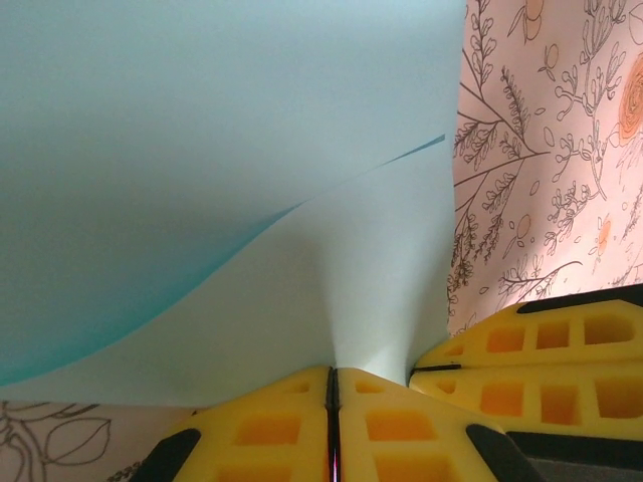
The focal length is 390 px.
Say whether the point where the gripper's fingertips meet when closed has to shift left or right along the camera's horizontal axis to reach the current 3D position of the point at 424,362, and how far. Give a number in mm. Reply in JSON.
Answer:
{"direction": "right", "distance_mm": 27}

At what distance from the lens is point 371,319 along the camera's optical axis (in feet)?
0.313

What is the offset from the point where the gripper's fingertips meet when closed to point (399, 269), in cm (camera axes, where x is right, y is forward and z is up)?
(1.7, 0.3, 2.7)

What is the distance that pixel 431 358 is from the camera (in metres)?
0.114

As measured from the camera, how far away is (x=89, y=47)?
48mm

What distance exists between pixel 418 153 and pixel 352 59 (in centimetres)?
2.8

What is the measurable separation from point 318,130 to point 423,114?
3.0cm

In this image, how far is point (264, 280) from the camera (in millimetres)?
73

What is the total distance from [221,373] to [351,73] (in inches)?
2.40

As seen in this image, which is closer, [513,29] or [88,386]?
[88,386]

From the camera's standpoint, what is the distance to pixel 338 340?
0.296 feet

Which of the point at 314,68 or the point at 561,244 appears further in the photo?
the point at 561,244

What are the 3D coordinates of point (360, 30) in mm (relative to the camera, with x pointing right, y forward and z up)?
(7, 72, 39)

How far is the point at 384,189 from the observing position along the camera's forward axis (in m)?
0.087

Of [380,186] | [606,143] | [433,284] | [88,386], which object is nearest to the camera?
[88,386]

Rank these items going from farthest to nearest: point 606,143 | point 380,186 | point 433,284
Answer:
point 606,143
point 433,284
point 380,186

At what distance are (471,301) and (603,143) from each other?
0.098 metres

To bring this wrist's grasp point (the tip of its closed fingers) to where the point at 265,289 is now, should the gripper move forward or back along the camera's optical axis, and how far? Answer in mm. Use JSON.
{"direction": "back", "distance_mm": 20}

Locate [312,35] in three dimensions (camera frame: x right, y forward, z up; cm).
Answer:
(-0.2, 6.6, 3.5)

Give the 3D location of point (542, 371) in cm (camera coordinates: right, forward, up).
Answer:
(5.1, 9.2, -3.1)

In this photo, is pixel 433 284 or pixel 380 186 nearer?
pixel 380 186

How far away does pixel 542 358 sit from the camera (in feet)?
0.310

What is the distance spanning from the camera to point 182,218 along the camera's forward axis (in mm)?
61

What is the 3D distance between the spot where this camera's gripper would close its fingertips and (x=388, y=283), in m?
0.028

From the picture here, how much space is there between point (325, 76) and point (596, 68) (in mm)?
124

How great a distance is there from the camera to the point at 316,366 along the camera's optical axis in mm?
88
